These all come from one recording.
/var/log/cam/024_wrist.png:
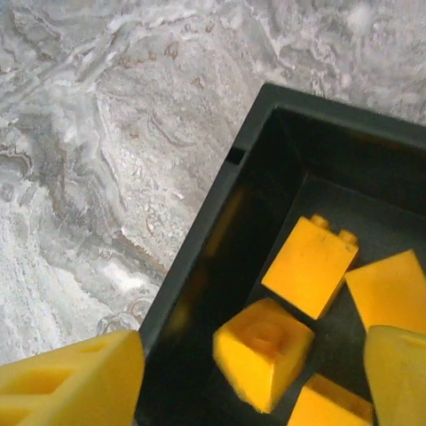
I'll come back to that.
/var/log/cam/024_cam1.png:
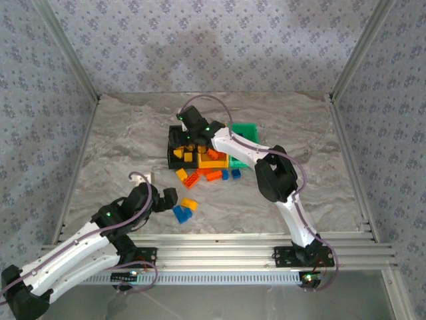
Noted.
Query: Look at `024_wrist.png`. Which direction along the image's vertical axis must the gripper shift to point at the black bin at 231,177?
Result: up
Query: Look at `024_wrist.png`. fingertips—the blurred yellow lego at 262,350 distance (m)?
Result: 0.06
